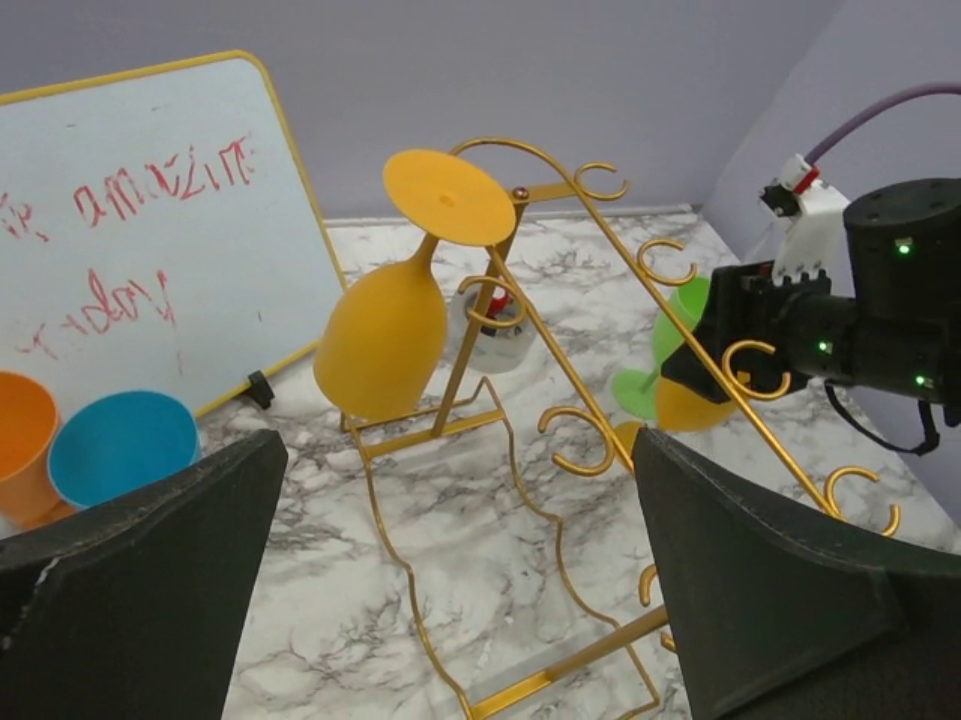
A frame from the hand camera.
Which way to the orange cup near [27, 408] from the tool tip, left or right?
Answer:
left
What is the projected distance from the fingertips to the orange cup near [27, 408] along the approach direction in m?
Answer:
0.144
